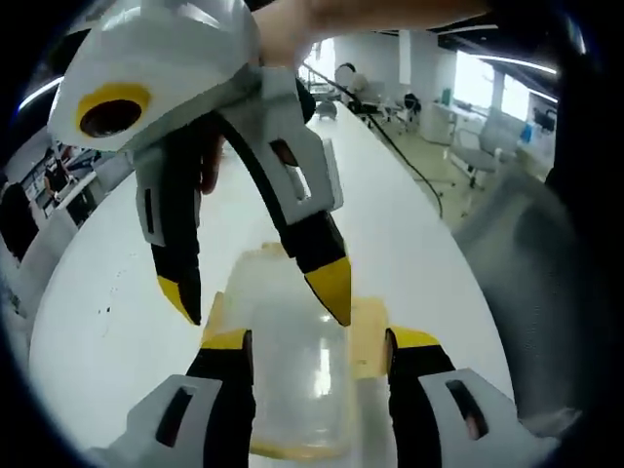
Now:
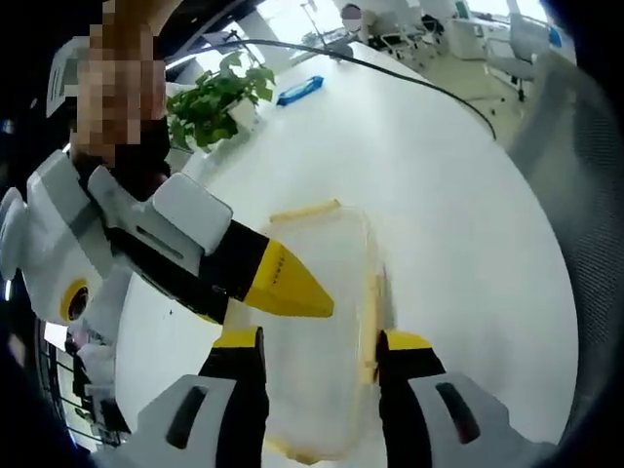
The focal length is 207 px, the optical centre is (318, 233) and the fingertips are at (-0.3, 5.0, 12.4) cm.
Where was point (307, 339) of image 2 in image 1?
[284, 346]
